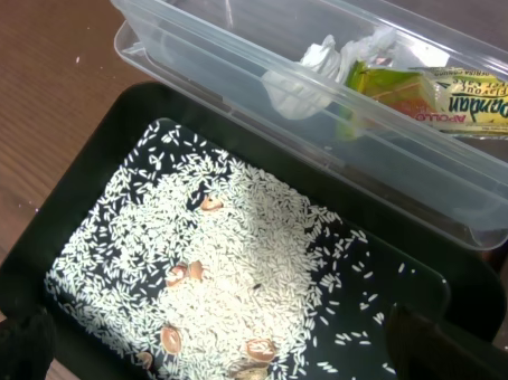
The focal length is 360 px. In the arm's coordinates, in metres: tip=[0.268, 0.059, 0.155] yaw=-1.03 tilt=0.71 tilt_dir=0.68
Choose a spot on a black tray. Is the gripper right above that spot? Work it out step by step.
Black tray: pixel (150, 103)
Spot straight below the gripper: (240, 301)
Gap right in the picture ~ -0.066 m
Gap up in the picture ~ 0.142 m
Picture right, in the arm's axes = (cos(yaw), sin(yaw)) = (cos(-1.03), sin(-1.03)) = (0.515, -0.857)
Picture up, in the arm's axes = (-sin(yaw), cos(yaw)) = (0.857, 0.515)
Move = gap right * picture right + gap up * picture up = -0.066 * (0.515, -0.857) + 0.142 * (0.857, 0.515) = (0.088, 0.130) m
New position = tip + move = (0.268, 0.059) + (0.088, 0.130) = (0.356, 0.189) m
Length of the move = sqrt(0.088**2 + 0.130**2) = 0.157 m
Lined up (within 0.02 m)? 0.157 >= 0.02, so no
